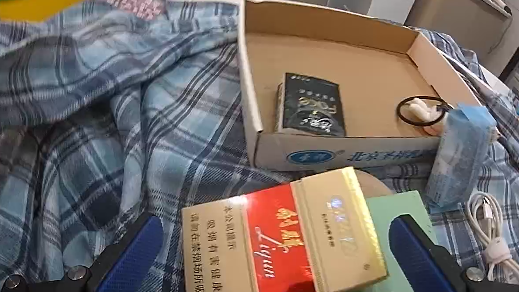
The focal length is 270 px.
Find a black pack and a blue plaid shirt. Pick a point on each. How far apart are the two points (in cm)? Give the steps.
Black pack: at (310, 103), depth ≈ 19.2 cm
Blue plaid shirt: at (55, 108), depth ≈ 11.7 cm
Gap in the image plane ≈ 15.2 cm
Depth gap = 19.2 − 11.7 = 7.5 cm
Straight-line distance = √(gap in the image plane² + depth gap²) = √(15.2² + 7.5²) = 16.9 cm
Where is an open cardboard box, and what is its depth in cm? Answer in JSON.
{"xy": [249, 73], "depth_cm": 17.3}
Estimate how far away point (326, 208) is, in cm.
11.4
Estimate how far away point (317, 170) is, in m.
0.179
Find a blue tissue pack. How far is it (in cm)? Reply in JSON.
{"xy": [459, 152], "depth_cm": 15.0}
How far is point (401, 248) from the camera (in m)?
0.093
